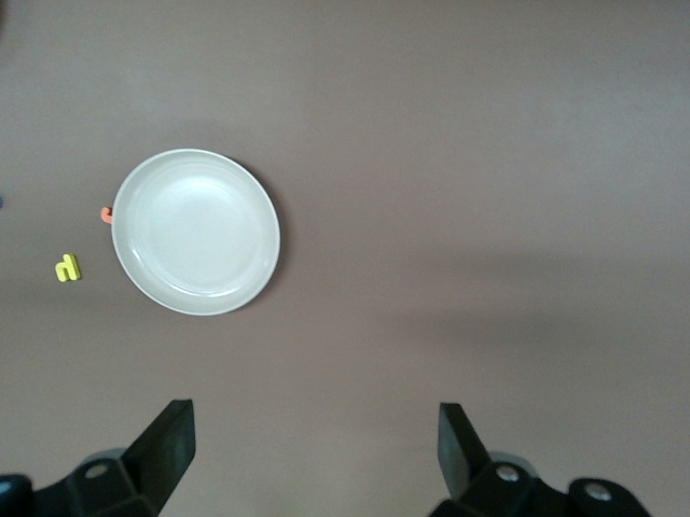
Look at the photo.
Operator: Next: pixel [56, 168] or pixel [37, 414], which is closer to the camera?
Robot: Closer: pixel [56, 168]
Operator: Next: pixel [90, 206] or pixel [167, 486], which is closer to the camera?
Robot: Closer: pixel [167, 486]
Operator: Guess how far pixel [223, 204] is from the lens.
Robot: It's about 50 cm away.
